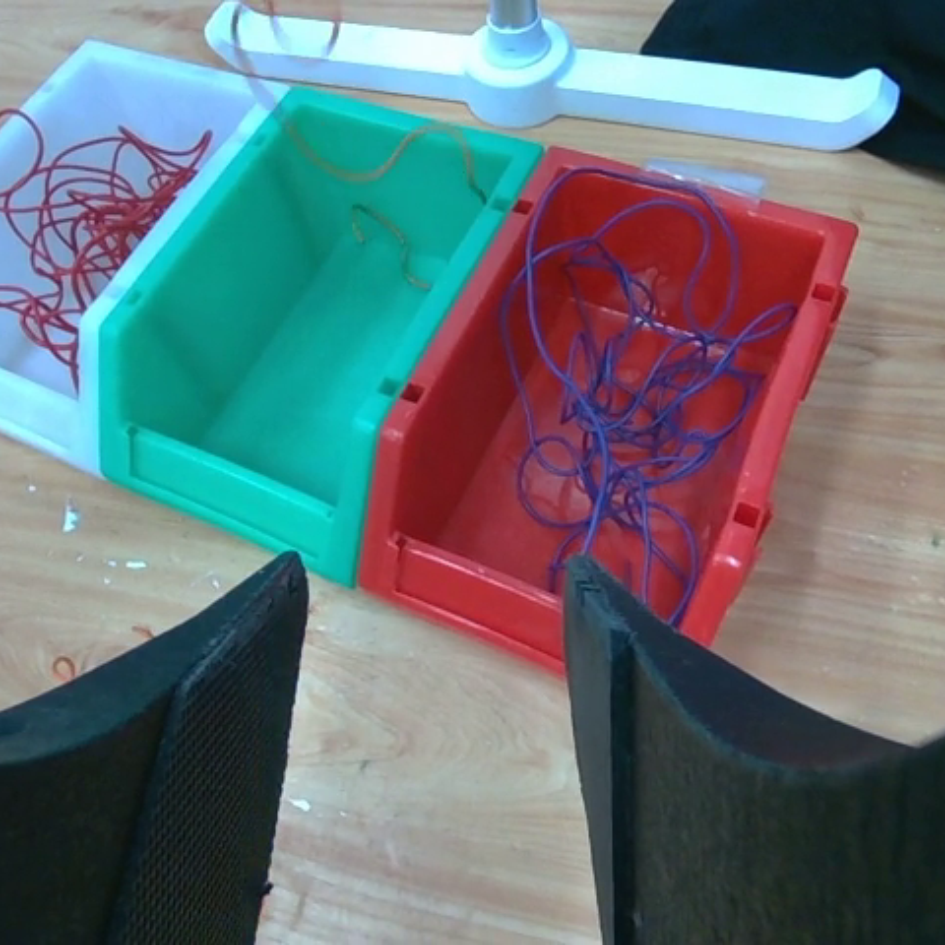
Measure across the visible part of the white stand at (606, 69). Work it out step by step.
Real span: about 36.6 cm
Edges: (210, 42), (895, 90)
Span in the image = sqrt((895 - 210)^2 + (90 - 42)^2) = 687 px
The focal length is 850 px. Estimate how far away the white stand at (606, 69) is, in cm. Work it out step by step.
Distance = focal length * real span / span in the image = 850 * 36.6 / 687 = 45.3 cm
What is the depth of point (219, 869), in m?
0.093
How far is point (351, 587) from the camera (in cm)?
30.7
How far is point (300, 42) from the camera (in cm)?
47.6
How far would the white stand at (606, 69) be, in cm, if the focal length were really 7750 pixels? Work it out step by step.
Distance = focal length * real span / span in the image = 7750 * 36.6 / 687 = 412.9 cm
